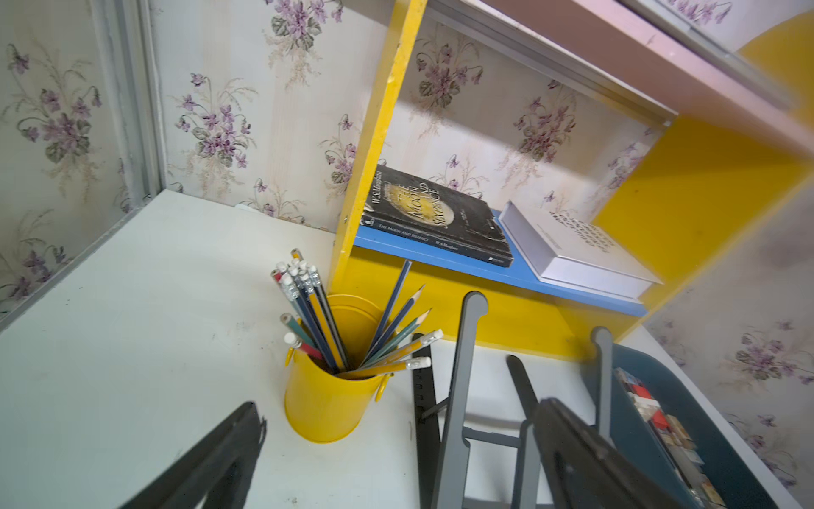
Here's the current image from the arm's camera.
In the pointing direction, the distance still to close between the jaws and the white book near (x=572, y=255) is 292 millimeters.
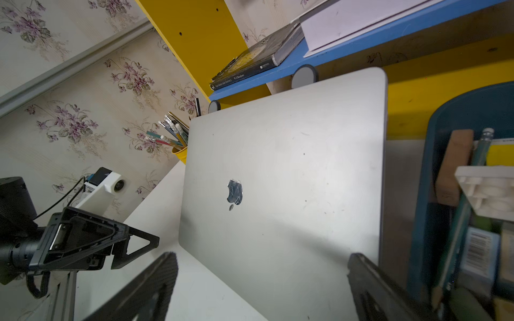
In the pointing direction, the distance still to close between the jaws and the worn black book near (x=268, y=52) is 285 millimeters.
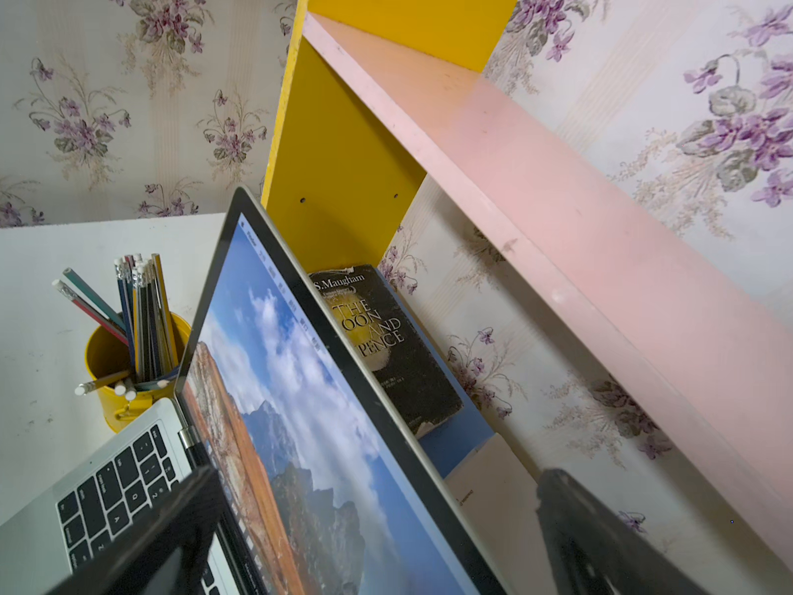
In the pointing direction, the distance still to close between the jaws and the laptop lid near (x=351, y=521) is 30 millimeters.
